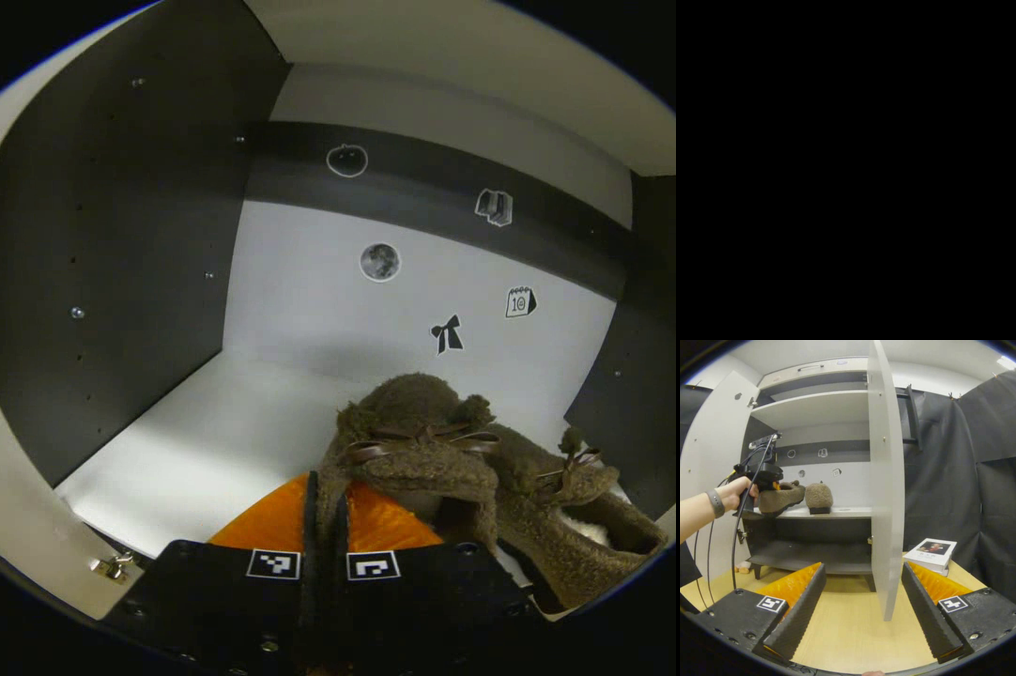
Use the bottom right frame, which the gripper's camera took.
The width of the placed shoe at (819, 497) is 6.8 cm.
